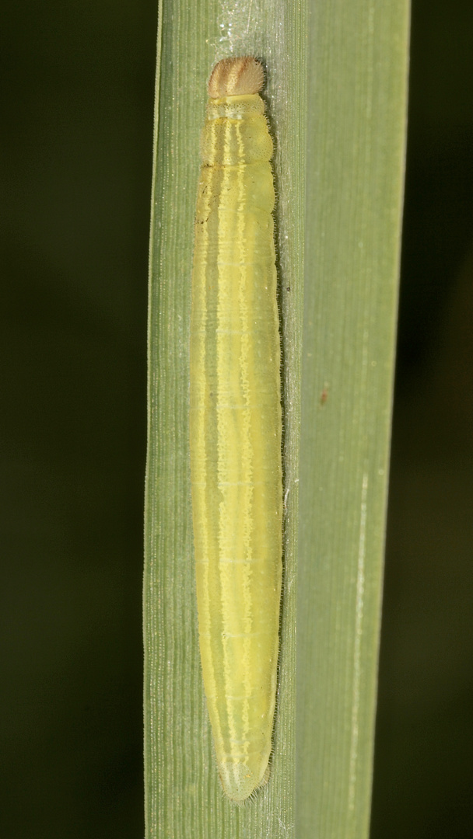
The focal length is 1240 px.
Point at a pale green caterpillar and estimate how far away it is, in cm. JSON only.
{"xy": [235, 426], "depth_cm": 4.2}
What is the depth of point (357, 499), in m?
0.032
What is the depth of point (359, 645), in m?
0.032
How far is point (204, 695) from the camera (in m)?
0.042
